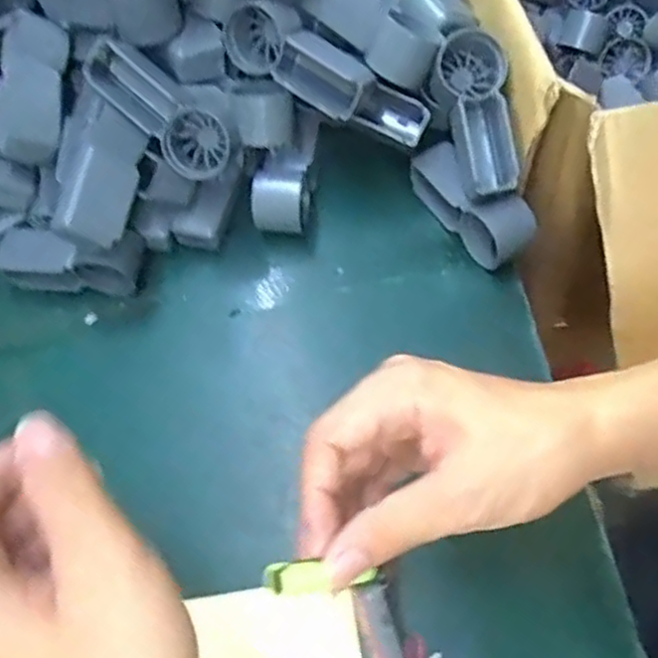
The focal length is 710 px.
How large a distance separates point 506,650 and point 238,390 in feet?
0.677

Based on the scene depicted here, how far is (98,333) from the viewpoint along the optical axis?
17.70 inches

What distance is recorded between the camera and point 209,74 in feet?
1.395

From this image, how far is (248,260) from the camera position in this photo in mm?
460

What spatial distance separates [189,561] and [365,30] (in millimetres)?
324

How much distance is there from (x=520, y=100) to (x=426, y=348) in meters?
0.154

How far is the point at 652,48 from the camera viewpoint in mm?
589

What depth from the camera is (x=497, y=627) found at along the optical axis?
1.179 feet

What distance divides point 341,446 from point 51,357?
241 mm

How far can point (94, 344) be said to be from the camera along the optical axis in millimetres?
445

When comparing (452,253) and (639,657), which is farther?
(452,253)

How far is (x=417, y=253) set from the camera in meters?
0.456

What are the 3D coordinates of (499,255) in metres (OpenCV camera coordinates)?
(0.103, -0.044, 0.427)

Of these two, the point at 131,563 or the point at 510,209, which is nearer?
the point at 131,563

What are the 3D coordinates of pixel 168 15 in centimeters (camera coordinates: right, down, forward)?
(-9.5, -18.5, 41.7)

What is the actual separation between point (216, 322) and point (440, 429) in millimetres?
207

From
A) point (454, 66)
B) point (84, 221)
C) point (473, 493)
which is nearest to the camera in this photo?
point (473, 493)

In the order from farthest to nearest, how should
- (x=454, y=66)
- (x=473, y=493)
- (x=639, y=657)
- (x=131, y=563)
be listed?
(x=454, y=66)
(x=639, y=657)
(x=473, y=493)
(x=131, y=563)

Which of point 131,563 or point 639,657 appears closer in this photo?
point 131,563

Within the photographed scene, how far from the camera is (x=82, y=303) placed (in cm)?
45.8

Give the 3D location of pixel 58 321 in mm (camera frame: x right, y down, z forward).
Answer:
(-174, -5, 453)

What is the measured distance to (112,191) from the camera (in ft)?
1.348

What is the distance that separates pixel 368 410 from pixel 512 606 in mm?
156
